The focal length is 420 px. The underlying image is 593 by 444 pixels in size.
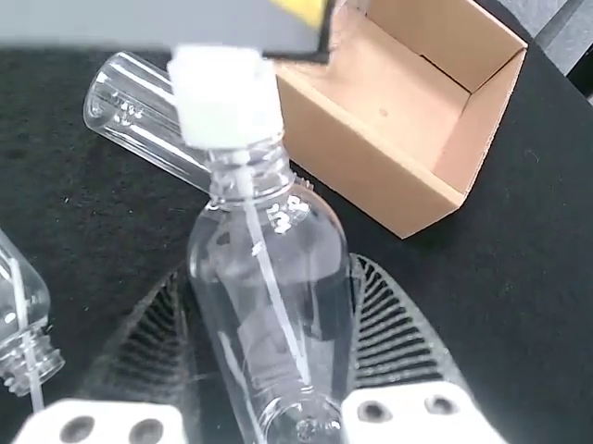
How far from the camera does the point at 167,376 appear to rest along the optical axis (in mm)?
88

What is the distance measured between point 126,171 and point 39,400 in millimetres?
109

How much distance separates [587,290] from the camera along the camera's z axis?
0.919 ft

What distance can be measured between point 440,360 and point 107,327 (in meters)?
0.15

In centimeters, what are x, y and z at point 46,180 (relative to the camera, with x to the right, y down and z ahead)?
(-11.7, -1.7, 20.2)

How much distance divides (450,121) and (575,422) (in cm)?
20.3

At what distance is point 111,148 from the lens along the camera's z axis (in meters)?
0.22

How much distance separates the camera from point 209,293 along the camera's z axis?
0.329 ft

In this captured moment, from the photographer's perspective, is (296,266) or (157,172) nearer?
(296,266)

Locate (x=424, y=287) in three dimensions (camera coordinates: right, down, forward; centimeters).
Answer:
(7.7, 4.1, 24.3)

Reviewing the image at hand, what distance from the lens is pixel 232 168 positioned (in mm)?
86

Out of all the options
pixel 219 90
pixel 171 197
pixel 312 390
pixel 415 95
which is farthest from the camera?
pixel 415 95

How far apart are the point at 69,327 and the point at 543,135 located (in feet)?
1.13

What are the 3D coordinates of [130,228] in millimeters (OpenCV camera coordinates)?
(-78, 5, 205)

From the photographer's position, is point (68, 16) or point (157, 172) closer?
point (68, 16)

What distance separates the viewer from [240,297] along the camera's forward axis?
3.81 inches

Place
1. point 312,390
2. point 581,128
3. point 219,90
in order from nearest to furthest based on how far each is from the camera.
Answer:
point 219,90 → point 312,390 → point 581,128

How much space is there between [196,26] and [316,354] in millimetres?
79

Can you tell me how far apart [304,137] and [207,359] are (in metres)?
0.12

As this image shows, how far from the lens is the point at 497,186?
29.2 cm

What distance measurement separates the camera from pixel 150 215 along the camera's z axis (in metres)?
0.21

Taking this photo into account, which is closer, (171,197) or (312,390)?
(312,390)

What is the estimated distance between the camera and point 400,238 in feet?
0.82
